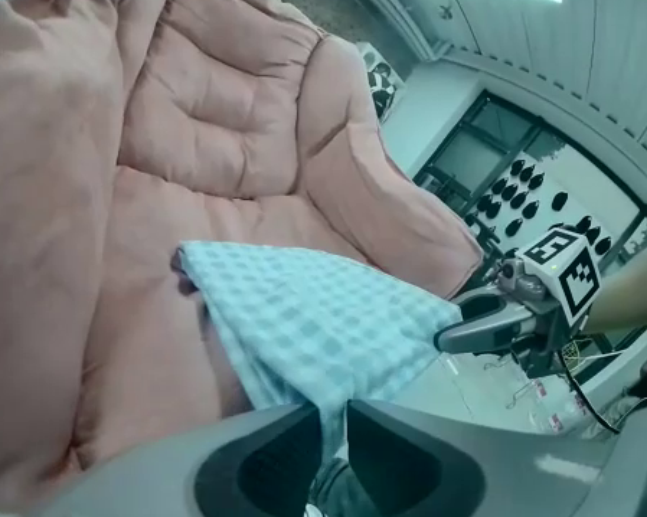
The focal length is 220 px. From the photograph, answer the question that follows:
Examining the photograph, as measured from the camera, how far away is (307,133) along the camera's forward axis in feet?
1.857

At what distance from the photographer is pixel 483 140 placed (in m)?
2.503

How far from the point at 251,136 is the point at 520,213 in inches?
125.37

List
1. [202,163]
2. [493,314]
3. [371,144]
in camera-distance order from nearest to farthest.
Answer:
1. [493,314]
2. [202,163]
3. [371,144]

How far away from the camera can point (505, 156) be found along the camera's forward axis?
7.599 ft

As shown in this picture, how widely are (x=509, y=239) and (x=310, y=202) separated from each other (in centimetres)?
301.2

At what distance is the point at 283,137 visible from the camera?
540 mm

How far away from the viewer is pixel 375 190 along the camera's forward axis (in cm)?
39.5

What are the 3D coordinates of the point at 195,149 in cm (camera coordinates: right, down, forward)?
(-25.2, -22.4, 38.6)

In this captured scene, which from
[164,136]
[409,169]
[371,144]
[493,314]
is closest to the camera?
[493,314]

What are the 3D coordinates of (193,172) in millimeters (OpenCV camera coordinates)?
(-252, -176, 389)

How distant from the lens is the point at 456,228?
34.2cm

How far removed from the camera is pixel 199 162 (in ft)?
1.299

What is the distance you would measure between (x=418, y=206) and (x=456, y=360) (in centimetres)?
143.3

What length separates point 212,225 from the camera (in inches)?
12.82

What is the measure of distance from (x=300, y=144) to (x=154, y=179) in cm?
38.8

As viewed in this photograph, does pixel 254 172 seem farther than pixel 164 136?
Yes

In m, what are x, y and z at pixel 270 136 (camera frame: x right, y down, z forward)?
(-0.133, -0.311, 0.520)

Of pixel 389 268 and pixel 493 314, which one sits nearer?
pixel 493 314

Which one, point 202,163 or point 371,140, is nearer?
point 202,163

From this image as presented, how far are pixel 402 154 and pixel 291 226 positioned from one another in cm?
329.3

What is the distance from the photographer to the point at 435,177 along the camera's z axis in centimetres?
301.9

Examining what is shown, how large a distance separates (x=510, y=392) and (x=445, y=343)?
229.9cm
